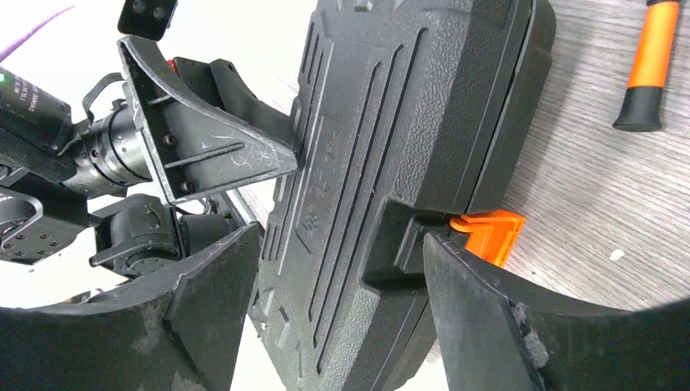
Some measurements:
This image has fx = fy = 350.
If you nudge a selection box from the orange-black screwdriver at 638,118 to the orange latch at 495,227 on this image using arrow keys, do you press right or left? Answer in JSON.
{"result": "left"}

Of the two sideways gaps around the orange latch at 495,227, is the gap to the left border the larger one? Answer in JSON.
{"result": "yes"}

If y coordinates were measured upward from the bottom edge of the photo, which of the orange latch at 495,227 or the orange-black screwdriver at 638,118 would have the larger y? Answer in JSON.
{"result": "the orange-black screwdriver"}

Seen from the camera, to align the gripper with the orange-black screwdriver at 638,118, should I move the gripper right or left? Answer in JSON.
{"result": "right"}

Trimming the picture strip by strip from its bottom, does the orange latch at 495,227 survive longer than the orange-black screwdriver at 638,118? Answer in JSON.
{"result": "no"}

